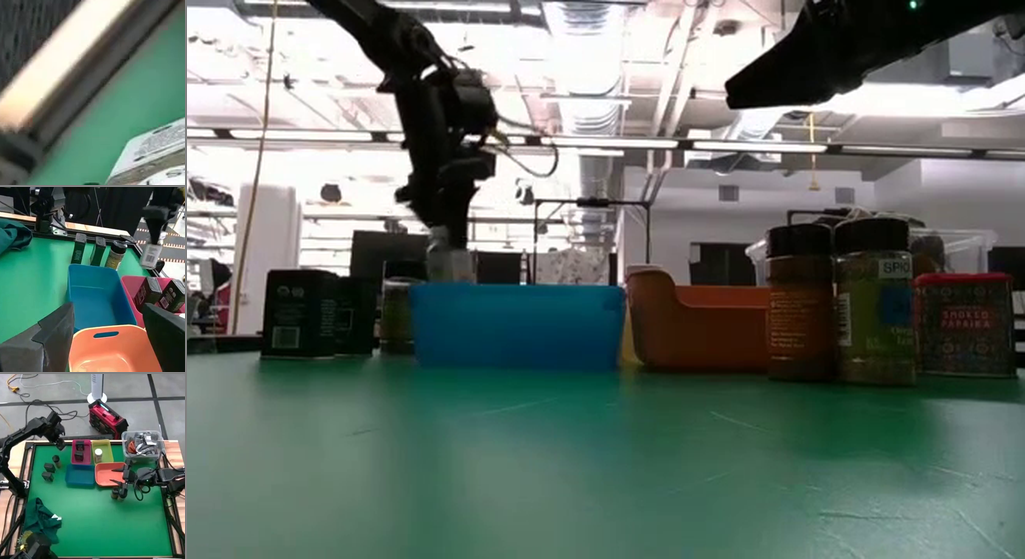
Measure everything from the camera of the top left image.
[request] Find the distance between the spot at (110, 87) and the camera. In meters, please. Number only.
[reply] 0.253
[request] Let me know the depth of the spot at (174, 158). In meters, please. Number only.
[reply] 0.111
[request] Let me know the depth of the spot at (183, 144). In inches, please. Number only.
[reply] 4.8
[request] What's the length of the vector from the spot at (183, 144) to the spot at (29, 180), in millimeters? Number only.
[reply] 161
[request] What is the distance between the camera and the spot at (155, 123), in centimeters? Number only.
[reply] 24.7
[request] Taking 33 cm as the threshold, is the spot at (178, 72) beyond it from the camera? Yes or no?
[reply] no
